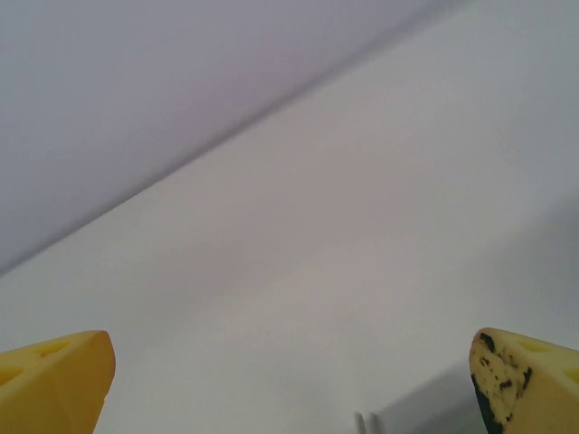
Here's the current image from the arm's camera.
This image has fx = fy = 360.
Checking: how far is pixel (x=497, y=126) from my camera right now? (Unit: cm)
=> 41.7 cm
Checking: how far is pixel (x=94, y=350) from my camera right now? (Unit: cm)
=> 8.7 cm
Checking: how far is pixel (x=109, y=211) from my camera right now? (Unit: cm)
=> 51.9 cm
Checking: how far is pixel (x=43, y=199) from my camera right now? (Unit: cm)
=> 45.2 cm
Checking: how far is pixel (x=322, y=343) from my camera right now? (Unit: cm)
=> 35.3 cm
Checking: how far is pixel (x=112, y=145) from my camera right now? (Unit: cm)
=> 44.2 cm
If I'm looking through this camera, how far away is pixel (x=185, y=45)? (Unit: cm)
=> 39.2 cm
